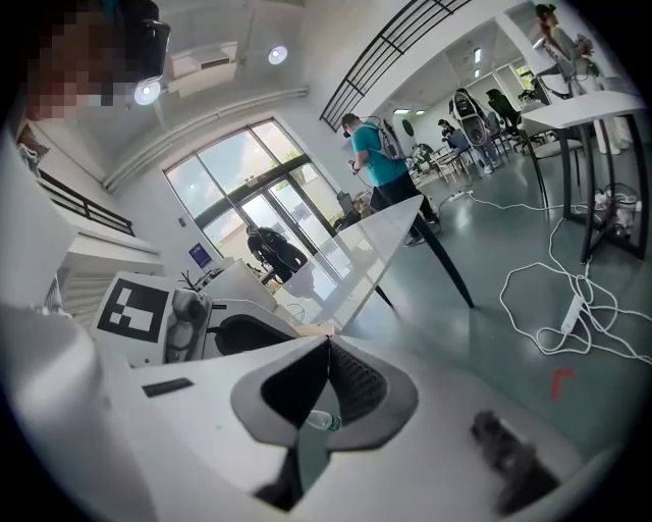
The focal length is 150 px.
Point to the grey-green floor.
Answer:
(489, 342)

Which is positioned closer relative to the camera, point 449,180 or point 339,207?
point 449,180

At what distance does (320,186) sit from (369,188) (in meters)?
1.582

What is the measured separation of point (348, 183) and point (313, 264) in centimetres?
438.2

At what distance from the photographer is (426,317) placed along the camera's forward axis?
35.57 inches

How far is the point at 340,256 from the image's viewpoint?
0.588 m

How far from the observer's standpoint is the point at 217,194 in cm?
304.8

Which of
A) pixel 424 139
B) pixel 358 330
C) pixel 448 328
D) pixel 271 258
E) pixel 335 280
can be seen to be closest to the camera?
pixel 335 280

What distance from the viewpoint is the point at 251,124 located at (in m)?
3.447

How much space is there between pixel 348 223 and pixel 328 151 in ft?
8.698

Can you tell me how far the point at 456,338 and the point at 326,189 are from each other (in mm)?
4612

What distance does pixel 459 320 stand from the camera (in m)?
0.710

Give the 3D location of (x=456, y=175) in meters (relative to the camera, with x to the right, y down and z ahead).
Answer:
(2.720, -1.798, 2.469)

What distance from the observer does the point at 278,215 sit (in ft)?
12.266

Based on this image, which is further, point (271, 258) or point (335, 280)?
point (271, 258)

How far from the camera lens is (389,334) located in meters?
0.998

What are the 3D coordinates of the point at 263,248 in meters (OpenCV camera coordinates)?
(-0.964, -0.177, 2.155)

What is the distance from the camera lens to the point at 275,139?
3.841 meters
